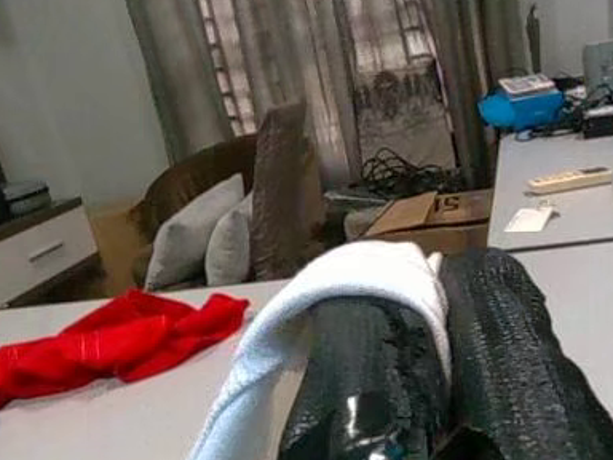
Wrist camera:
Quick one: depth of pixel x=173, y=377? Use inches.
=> The depth is 27.6 in.
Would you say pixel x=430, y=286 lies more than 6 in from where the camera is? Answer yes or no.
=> No.
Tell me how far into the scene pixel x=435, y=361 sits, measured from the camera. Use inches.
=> Estimated at 2.7 in.
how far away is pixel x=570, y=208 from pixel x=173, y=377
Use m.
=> It's about 0.597 m.
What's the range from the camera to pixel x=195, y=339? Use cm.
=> About 75.6 cm from the camera.
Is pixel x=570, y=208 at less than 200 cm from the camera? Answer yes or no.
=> Yes.
